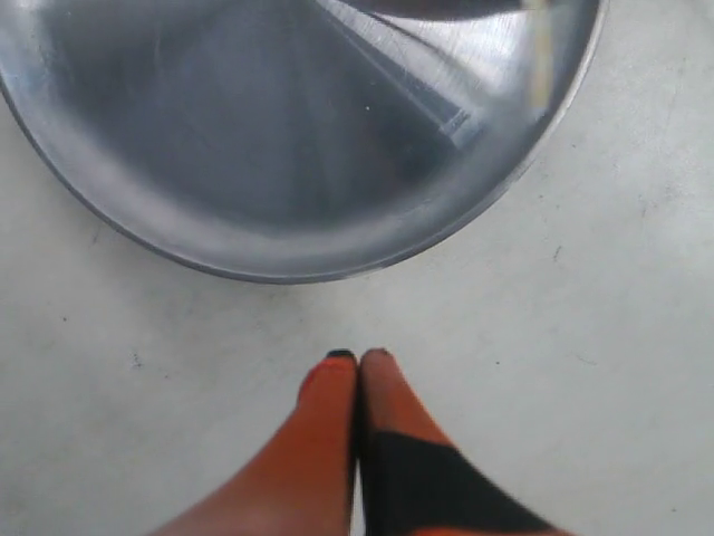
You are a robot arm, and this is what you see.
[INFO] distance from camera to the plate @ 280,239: 25.5 cm
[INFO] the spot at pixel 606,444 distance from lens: 26.2 cm
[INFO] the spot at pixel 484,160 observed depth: 24.2 cm
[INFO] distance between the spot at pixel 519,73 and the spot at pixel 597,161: 5.2 cm
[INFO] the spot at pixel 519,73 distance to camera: 23.6 cm
